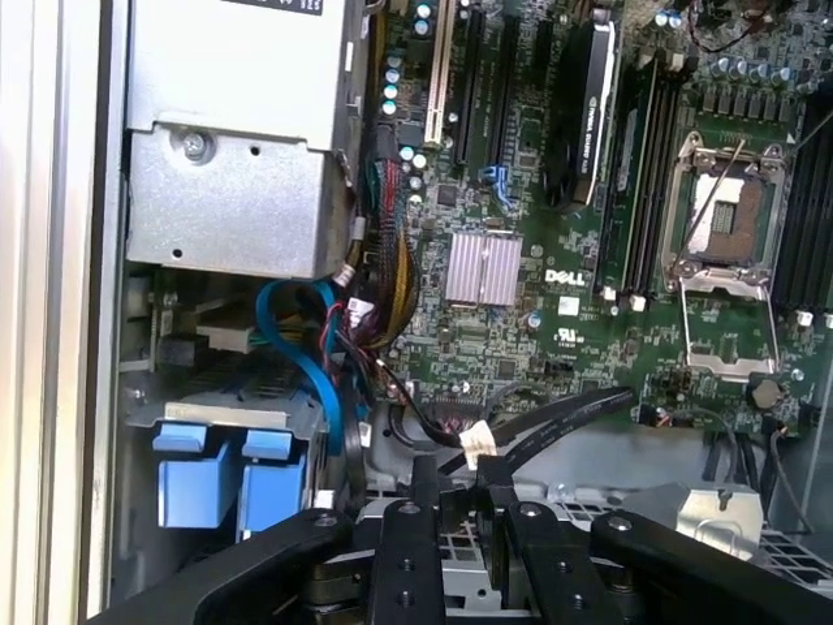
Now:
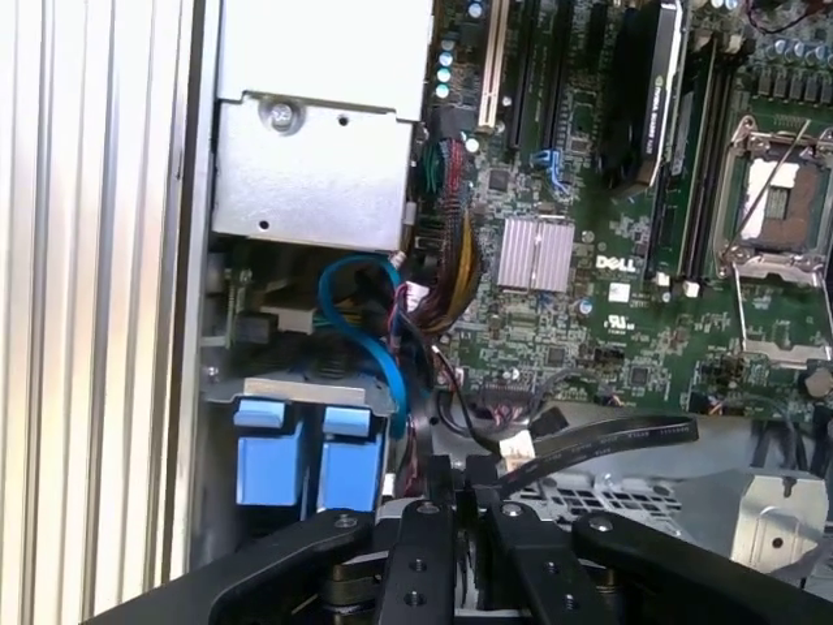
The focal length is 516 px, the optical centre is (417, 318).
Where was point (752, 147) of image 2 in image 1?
[698, 163]
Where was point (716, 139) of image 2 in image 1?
[663, 155]
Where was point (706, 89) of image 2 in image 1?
[647, 107]
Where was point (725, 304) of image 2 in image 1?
[673, 317]
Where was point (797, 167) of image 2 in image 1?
[742, 182]
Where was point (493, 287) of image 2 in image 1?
[443, 301]
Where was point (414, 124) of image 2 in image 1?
[325, 153]
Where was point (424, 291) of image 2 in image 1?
[369, 306]
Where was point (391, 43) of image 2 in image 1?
[300, 74]
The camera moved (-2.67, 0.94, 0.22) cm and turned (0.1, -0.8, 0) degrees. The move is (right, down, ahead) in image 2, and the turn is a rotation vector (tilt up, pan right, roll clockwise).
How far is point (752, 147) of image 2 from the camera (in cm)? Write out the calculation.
Same point in image 1: (698, 163)
Lens distortion: small
With the camera's turn undone = (698, 163) rotated by (-0.1, 0.8, 0) degrees = (707, 163)
Shift in x = 707 - 752 = -45 px
Pixels from centre = 707 - 417 = 290 px
Depth = (focal length × move right - pixels from centre × move ahead) / shift = (516 × (-2.67) - 290 × 0.22) / (-45) = (-1377.72 - 63.8) / (-45) = -1441.52 / (-45) = 32.0 cm
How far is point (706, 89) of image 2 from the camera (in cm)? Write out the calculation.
Same point in image 1: (647, 107)
Lens distortion: small
With the camera's turn undone = (647, 107) rotated by (-0.1, 0.8, 0) degrees = (656, 107)
Shift in x = 656 - 706 = -50 px
Pixels from centre = 656 - 417 = 239 px
Depth = (focal length × move right - pixels from centre × move ahead) / shift = (516 × (-2.67) - 239 × 0.22) / (-50) = (-1377.72 - 52.58) / (-50) = -1430.3 / (-50) = 28.6 cm
